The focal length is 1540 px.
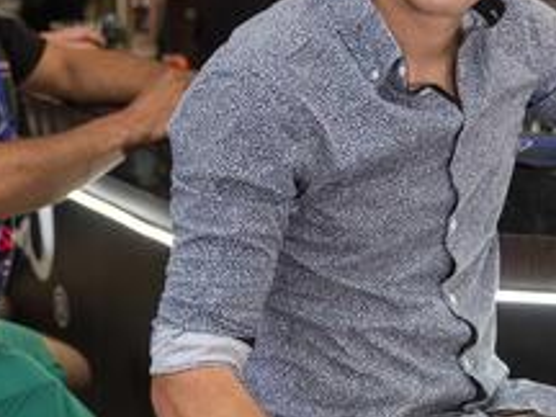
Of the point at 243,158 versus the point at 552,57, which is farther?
the point at 552,57

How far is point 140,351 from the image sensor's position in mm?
2984

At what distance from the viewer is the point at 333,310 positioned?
68.4 inches

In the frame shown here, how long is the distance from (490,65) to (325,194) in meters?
0.28

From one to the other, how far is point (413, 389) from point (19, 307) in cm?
243

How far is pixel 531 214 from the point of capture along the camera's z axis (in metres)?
2.10

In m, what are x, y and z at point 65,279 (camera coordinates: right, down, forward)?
(-0.48, 0.16, 3.49)

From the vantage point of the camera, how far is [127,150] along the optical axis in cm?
223

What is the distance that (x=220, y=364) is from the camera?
1571mm

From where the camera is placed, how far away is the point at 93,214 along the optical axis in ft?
10.5

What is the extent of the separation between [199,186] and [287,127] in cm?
11

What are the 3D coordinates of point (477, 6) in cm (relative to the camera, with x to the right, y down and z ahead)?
(24, -24, 186)

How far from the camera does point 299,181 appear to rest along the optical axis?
166 centimetres

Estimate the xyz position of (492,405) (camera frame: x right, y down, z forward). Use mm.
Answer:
(253, 231, 1843)

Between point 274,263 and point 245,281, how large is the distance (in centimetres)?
4

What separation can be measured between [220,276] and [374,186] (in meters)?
0.22

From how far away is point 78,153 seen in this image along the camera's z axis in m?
2.16

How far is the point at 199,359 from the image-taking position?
1.57 m

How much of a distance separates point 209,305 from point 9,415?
62cm
